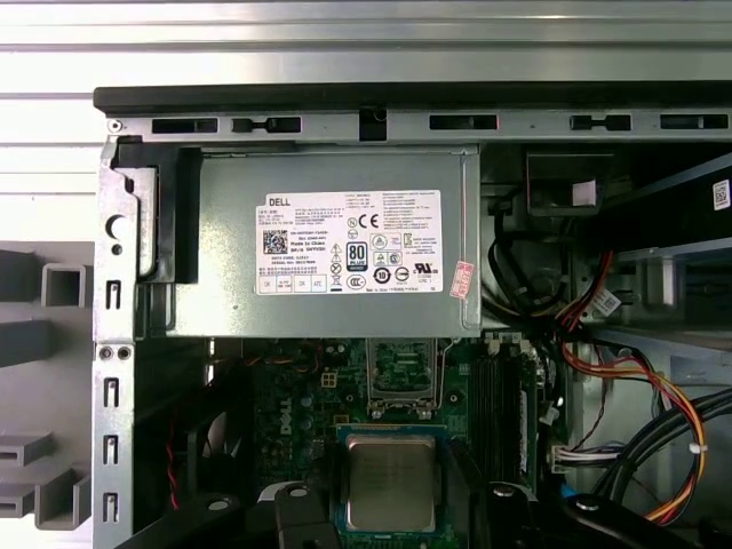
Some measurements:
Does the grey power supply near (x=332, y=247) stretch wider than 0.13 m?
No.
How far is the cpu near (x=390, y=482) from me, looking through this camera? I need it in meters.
About 0.151 m.
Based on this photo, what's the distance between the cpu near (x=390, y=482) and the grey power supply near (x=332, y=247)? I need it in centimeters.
About 9.3 cm.
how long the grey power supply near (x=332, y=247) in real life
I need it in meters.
About 0.117 m.
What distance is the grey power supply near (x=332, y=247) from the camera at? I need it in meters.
About 0.190 m.
